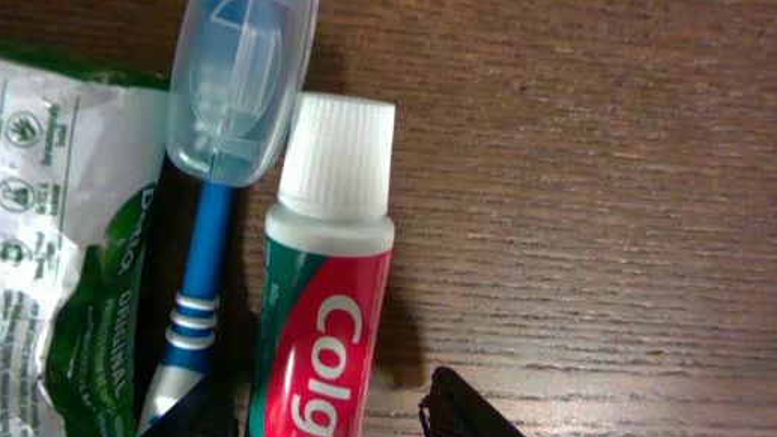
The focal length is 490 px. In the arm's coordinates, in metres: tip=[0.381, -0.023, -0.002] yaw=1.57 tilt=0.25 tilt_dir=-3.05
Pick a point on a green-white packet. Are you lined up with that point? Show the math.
Green-white packet: at (8, 137)
Where the gripper would land: (330, 394)
Error right in the image ~ -0.042 m
Error up in the image ~ 0.050 m
Image right, in the arm's axes = (cos(yaw), sin(yaw)) = (cos(1.57), sin(1.57)) = (0.001, 1.000)
Image up, in the arm's axes = (-sin(yaw), cos(yaw)) = (-1.000, 0.001)
Move = error right * image right + error up * image up = -0.042 * (0.001, 1.000) + 0.050 * (-1.000, 0.001) = (-0.050, -0.042) m
New position = tip + move = (0.381, -0.023) + (-0.050, -0.042) = (0.331, -0.065) m
Distance to move = sqrt((-0.050)**2 + (-0.042)**2) = 0.065 m
Lined up (within 0.02 m)? 0.065 >= 0.02, so no
